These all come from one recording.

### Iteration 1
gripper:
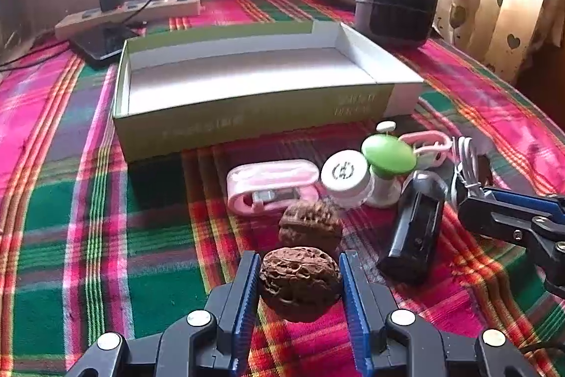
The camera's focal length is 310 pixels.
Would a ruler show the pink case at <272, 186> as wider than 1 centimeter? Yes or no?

Yes


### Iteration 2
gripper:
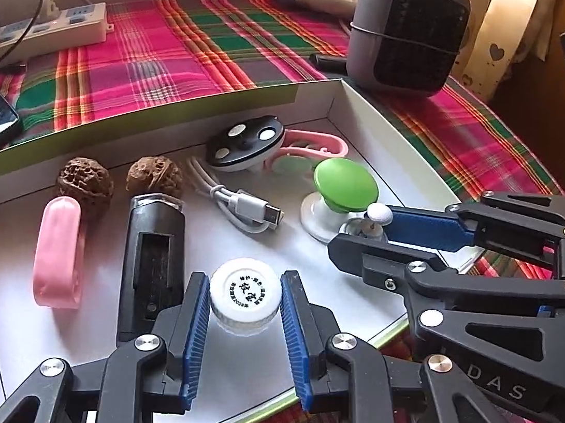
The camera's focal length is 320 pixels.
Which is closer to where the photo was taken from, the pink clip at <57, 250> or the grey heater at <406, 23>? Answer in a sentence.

The nearer one is the pink clip.

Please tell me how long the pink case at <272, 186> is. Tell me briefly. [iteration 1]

4.6 centimeters or so.

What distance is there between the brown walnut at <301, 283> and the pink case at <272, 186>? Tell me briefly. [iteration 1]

Approximately 6.3 centimeters.

